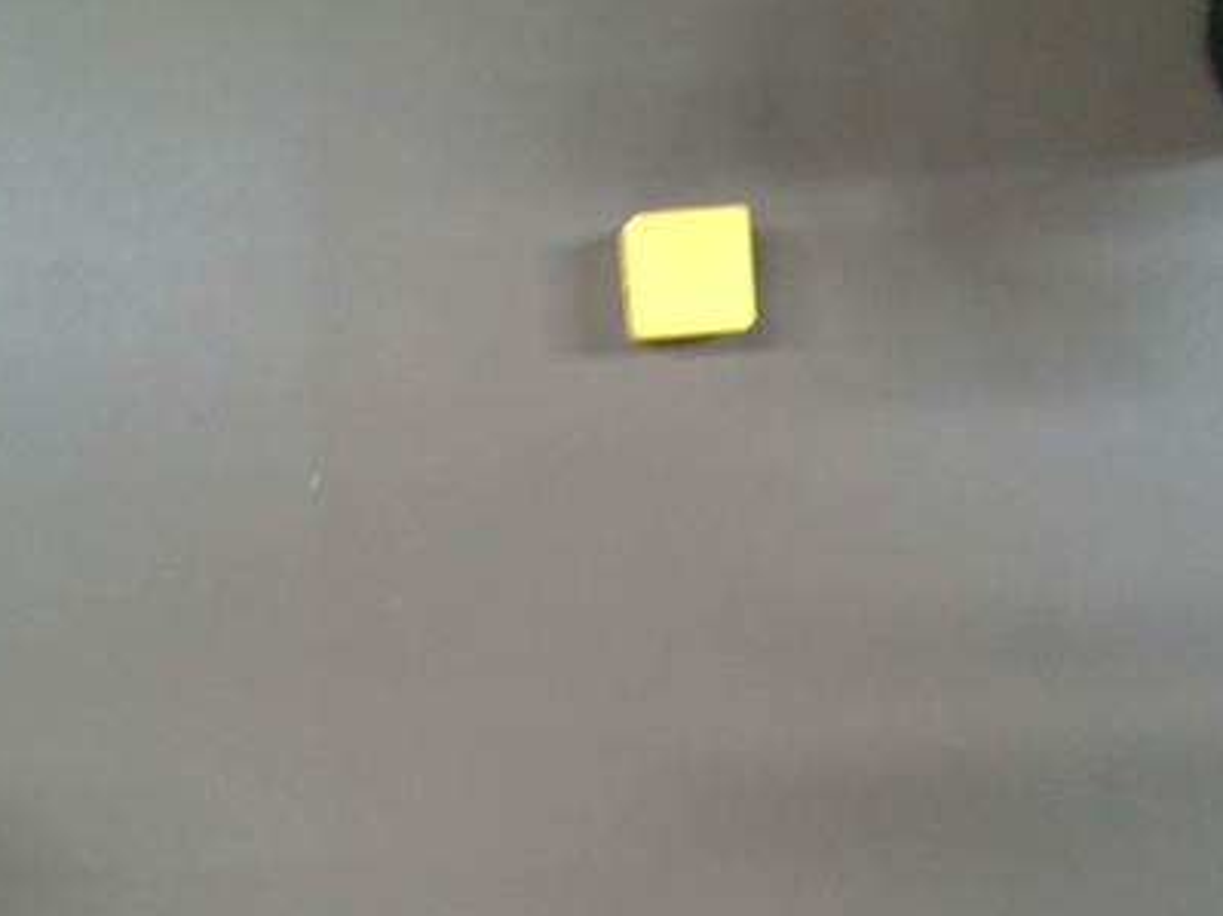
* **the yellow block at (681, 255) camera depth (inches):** 19
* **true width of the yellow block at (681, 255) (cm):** 5
